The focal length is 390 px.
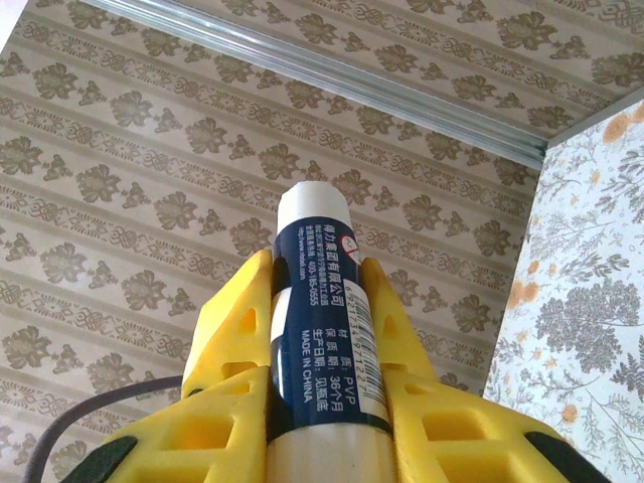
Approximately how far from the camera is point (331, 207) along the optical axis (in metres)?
0.115

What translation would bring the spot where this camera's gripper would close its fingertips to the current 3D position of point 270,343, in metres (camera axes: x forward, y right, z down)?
(0.001, -0.014, -0.011)

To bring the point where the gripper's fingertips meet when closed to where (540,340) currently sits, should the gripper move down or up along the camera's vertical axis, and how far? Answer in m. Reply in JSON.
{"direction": "down", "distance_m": 0.095}

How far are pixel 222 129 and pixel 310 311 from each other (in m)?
0.663

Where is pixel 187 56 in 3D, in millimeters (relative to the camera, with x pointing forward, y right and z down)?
(699, -246, -330)

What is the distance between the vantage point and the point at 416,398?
0.075m

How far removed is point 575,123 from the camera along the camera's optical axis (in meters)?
0.639

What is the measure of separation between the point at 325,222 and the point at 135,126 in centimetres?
68.3

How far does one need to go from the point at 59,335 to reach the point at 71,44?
499mm

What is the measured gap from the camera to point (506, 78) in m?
0.594

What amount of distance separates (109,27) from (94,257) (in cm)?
40.8

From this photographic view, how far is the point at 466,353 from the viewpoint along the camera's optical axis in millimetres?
683

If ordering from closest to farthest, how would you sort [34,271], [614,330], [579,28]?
[614,330]
[579,28]
[34,271]

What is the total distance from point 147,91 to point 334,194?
0.691 metres

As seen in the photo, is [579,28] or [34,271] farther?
[34,271]

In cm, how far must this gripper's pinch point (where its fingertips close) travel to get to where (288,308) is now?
2.2

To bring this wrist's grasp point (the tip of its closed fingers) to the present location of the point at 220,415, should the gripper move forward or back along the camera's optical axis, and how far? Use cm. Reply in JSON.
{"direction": "back", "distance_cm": 2.2}

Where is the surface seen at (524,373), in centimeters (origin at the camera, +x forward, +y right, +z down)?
(52.2, 26.8, 17.8)

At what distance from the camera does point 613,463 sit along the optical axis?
35.9 cm

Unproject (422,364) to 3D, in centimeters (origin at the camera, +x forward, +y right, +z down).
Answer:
(10.1, 2.5, 3.2)

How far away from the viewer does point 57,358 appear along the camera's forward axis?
2.032 ft

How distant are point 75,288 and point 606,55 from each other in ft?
2.747

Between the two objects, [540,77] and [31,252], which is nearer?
[540,77]

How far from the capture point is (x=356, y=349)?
82 mm

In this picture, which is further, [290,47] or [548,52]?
[290,47]

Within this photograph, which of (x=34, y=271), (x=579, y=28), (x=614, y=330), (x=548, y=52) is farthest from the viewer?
(x=34, y=271)

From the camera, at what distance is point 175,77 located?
0.692m
